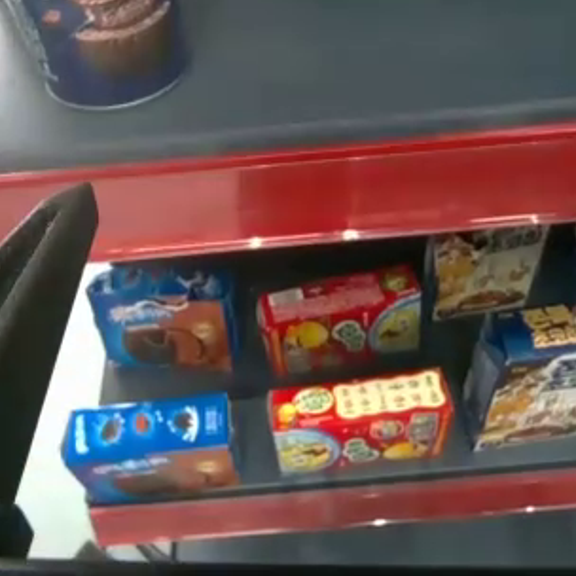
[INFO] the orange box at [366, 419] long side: 5.8 inches
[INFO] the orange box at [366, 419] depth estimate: 19.6 inches
